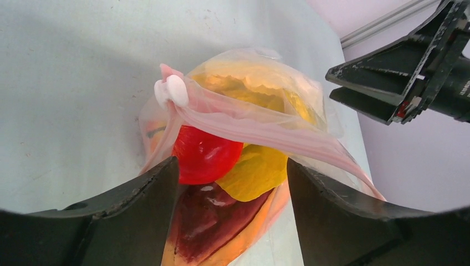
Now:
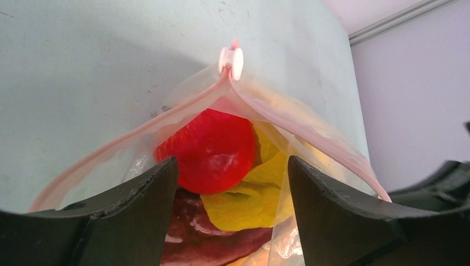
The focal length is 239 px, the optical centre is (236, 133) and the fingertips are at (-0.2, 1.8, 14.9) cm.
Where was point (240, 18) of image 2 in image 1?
[226, 24]
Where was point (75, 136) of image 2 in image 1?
[60, 140]
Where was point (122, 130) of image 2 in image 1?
[106, 133]
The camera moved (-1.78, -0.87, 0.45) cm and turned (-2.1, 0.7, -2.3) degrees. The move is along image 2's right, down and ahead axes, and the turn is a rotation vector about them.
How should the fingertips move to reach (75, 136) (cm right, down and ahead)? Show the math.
In image 1: (60, 140)
Lens distortion: small
With the camera's turn undone = (60, 140) rotated by (2.1, -0.7, 2.3) degrees = (55, 124)
Disparity in x = 55 - 75 = -20 px
Pixels from centre = 55 - 236 = -181 px
Depth = (focal length * move right - pixels from centre * move ahead) / disparity = (239 * (-1.78) - (-181) * 0.45) / (-20) = (-425.42 - (-81.45)) / (-20) = -343.97 / (-20) = 17.2 cm
Right of the camera = (x - centre x) * depth / focal length = (75 - 236) * 17.2 / 239 = -11.6 cm
Down from the camera = (y - centre y) * depth / focal length = (136 - 133) * 17.2 / 239 = 0.2 cm
Offset = (right, down, depth) - fingertips = (-11.6, 0.2, 17.2) - (-0.2, 1.8, 14.9) = (-11.4, -1.6, 2.3) cm
If I closed now, would that point be between the fingertips? no
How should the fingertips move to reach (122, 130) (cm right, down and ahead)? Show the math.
In image 1: (106, 133)
Lens distortion: small
With the camera's turn undone = (106, 133) rotated by (2.1, -0.7, 2.3) degrees = (102, 119)
Disparity in x = 102 - 122 = -20 px
Pixels from centre = 102 - 236 = -134 px
Depth = (focal length * move right - pixels from centre * move ahead) / disparity = (239 * (-1.78) - (-134) * 0.45) / (-20) = (-425.42 - (-60.3)) / (-20) = -365.12 / (-20) = 18.3 cm
Right of the camera = (x - centre x) * depth / focal length = (122 - 236) * 18.3 / 239 = -8.7 cm
Down from the camera = (y - centre y) * depth / focal length = (130 - 133) * 18.3 / 239 = -0.2 cm
Offset = (right, down, depth) - fingertips = (-8.7, -0.2, 18.3) - (-0.2, 1.8, 14.9) = (-8.5, -2.0, 3.4) cm
If I closed now, would that point be between the fingertips? no
